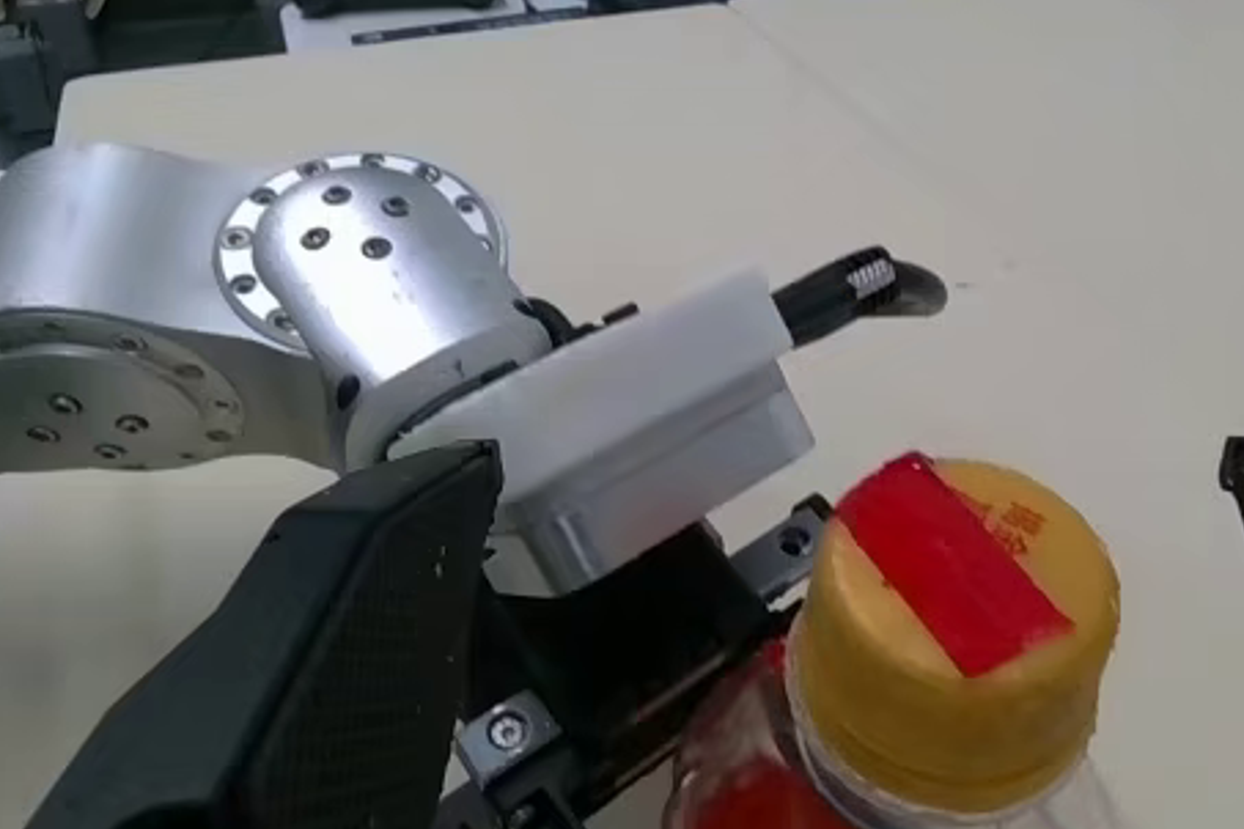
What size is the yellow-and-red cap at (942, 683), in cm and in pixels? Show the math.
True span: about 3.3 cm
Edge pixels: (910, 801), (1002, 470)
Span in the image = sqrt((1002 - 910)^2 + (801 - 470)^2) = 344 px
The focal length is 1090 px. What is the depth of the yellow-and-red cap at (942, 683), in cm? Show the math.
Distance = focal length * true span / span in the image = 1090 * 3.3 / 344 = 10.5 cm
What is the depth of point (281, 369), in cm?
20.3
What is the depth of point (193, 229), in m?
0.212
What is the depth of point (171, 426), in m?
0.218
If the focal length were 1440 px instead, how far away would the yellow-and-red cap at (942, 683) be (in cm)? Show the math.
Distance = focal length * true span / span in the image = 1440 * 3.3 / 344 = 13.8 cm
